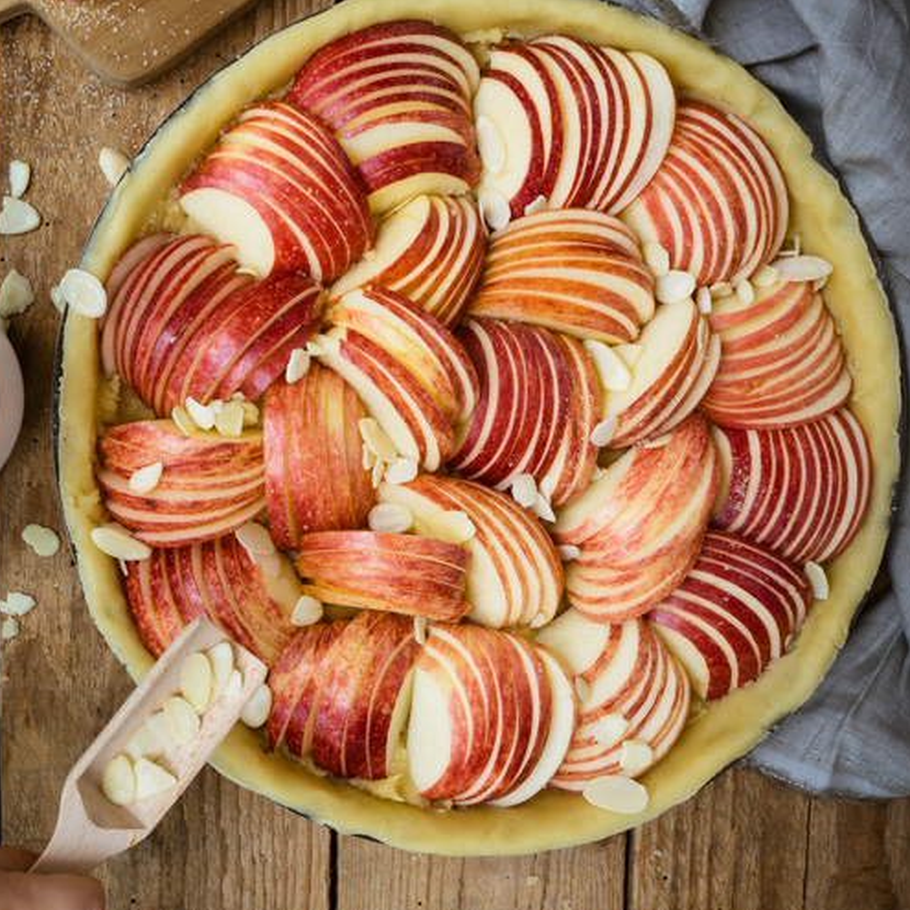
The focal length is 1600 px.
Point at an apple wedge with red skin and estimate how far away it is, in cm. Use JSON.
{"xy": [640, 524], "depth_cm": 52.6}
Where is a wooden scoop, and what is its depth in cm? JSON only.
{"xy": [184, 762], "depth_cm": 49.3}
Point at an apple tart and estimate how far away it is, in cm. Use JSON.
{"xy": [484, 410], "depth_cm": 52.2}
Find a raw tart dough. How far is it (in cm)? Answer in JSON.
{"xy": [815, 232], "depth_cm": 54.9}
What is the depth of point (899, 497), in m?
0.57
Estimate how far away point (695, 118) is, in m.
0.54
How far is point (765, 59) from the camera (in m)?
0.56
